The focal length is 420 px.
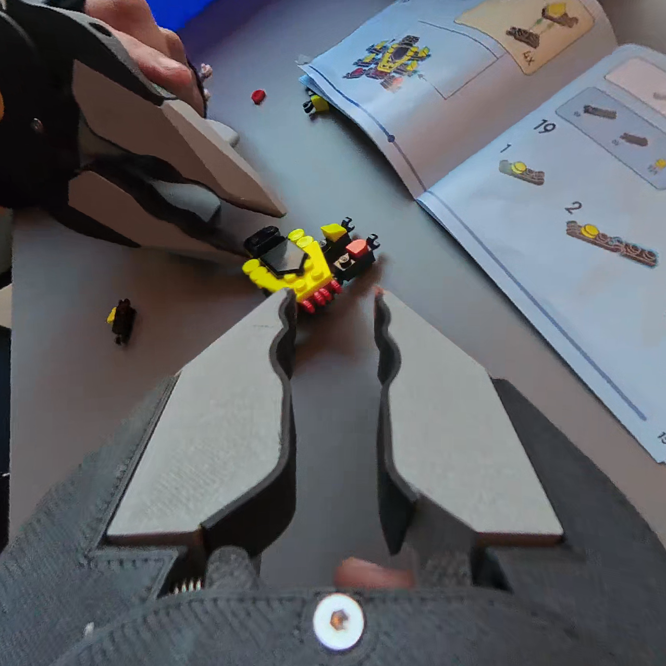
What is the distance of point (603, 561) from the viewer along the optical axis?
6.0 cm

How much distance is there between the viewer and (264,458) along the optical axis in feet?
0.25

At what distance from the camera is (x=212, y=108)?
293 mm

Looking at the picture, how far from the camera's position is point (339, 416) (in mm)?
164

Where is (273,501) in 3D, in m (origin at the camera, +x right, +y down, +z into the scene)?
(-0.010, 0.028, 0.071)

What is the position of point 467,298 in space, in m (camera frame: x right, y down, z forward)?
(0.052, -0.013, 0.161)

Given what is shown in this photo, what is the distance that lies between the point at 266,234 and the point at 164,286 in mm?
88

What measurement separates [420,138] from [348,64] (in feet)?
0.27

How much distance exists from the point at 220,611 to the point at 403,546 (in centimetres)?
10.0

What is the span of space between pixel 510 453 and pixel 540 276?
0.307 feet

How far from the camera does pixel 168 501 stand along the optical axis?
0.223ft

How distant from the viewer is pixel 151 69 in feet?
0.64

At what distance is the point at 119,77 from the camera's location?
0.17 meters

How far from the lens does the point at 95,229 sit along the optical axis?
0.703ft

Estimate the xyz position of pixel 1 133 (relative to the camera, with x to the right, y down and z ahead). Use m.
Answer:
(-0.154, -0.093, 0.197)

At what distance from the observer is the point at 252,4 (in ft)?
1.07
